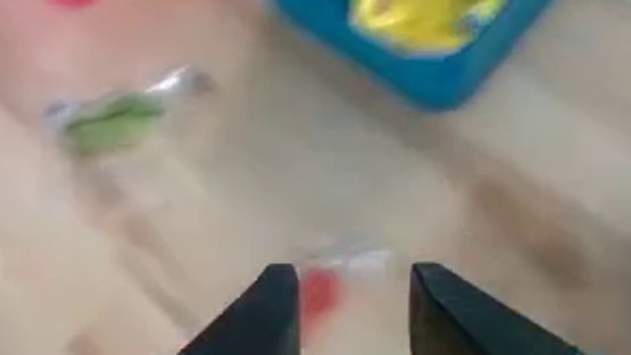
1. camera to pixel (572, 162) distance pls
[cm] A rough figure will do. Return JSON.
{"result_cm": 28}
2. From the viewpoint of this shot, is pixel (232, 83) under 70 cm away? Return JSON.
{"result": true}
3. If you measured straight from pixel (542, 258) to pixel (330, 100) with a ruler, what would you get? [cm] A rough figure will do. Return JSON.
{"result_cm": 11}
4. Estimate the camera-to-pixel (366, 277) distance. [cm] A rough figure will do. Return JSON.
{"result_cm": 28}
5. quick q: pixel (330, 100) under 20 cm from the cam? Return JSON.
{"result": false}
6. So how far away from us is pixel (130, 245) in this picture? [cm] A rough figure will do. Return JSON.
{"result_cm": 31}
